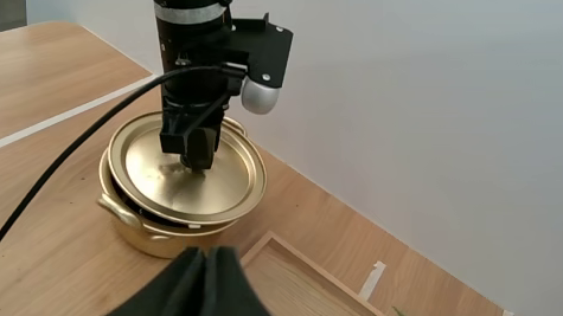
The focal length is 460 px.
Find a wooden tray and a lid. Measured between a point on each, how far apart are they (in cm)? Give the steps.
Wooden tray: pixel (320, 313), depth: about 49.1 cm
Lid: pixel (215, 195), depth: about 47.8 cm
Difference across the image: about 17.0 cm
Depth difference = 49.1 - 47.8 = 1.3 cm
Distance = sqrt(difference across the image^2 + depth difference^2) = sqrt(17.0^2 + 1.3^2) = 17.0 cm
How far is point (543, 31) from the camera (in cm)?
44.0
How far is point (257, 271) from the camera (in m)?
0.508
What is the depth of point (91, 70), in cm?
72.2
